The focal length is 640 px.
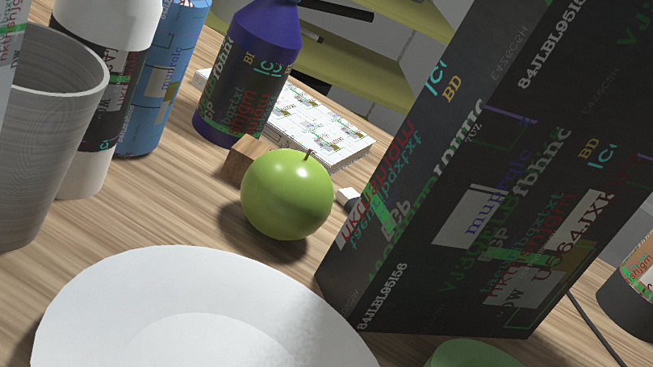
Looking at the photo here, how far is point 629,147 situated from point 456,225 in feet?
0.43

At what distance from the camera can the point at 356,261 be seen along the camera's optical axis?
438 mm

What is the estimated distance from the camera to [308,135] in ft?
2.12

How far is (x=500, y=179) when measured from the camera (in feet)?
1.32

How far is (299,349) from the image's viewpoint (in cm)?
40.0

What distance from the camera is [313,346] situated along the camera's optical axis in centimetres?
40.4

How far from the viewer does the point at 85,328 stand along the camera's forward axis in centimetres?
33.2

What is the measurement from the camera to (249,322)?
40.3 cm

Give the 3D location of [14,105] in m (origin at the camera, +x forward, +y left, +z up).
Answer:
(0.304, 0.148, 0.037)

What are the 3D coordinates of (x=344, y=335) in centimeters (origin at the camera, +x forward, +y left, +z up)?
(41.3, -1.2, -9.9)

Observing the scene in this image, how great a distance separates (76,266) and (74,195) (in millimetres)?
65

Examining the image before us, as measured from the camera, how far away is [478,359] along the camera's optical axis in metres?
0.45

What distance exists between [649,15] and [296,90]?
0.43m

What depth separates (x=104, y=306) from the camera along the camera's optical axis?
0.35 metres

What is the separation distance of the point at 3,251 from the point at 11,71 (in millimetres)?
171

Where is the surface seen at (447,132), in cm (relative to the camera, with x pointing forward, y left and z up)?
(38.1, -7.2, 3.0)

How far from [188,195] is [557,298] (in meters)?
0.31
